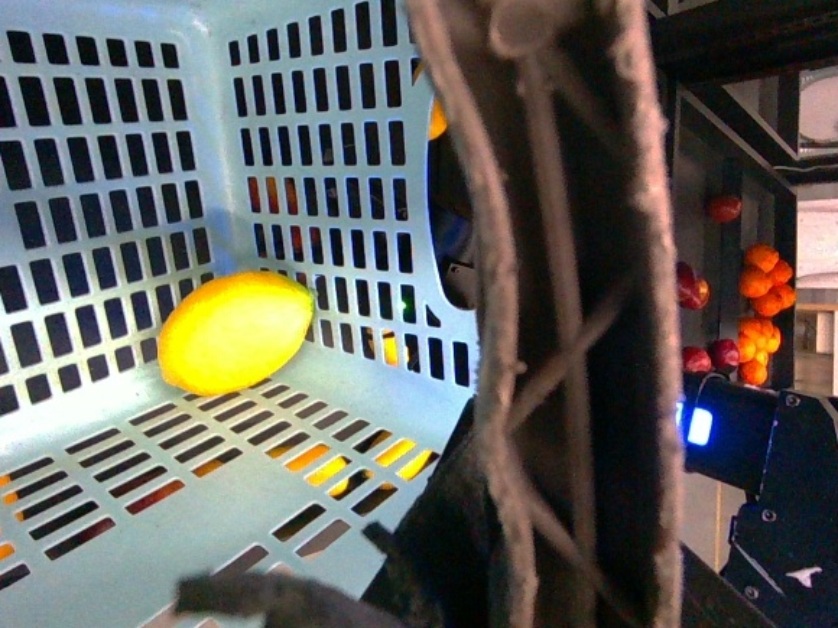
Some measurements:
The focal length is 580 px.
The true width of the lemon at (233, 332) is 8 cm.
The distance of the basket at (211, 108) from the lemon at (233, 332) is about 12 cm.
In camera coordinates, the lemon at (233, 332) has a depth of 30 cm.
